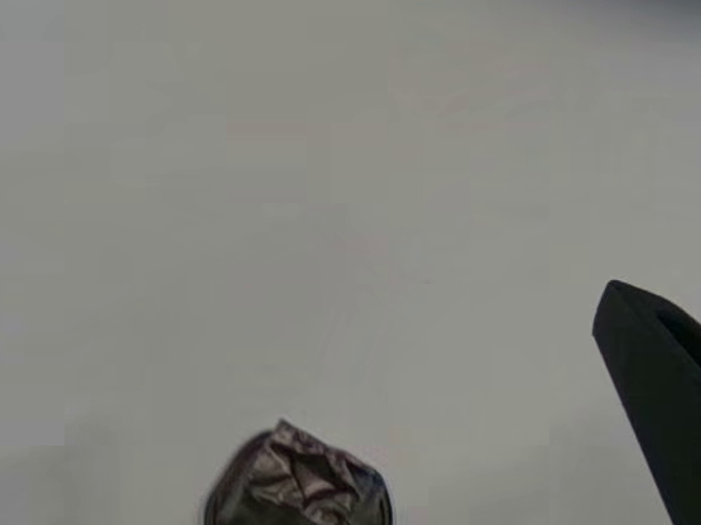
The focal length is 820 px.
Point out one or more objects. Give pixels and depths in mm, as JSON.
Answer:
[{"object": "coffee capsule", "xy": [298, 515], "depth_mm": 129}]

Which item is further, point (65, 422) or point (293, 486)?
point (65, 422)

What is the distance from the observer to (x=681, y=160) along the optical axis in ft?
0.689

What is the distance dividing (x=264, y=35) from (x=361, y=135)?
0.040 meters

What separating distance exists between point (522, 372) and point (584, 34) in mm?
102

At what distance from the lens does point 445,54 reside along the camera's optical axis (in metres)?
0.220

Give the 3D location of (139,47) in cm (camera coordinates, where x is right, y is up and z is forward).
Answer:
(-5.5, 5.6, 21.2)

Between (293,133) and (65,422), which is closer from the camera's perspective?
(65,422)

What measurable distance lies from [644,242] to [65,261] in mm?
131

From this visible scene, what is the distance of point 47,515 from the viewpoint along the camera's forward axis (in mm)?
146

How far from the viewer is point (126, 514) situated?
0.148m

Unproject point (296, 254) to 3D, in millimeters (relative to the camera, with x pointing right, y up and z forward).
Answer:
(-13, 2, 184)

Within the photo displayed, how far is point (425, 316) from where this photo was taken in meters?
0.179

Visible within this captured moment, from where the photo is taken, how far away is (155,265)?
0.178 metres

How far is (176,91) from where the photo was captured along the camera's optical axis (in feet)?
0.673

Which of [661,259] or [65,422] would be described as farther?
[661,259]

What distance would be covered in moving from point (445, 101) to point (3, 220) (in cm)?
11.1

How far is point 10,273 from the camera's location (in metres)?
0.173
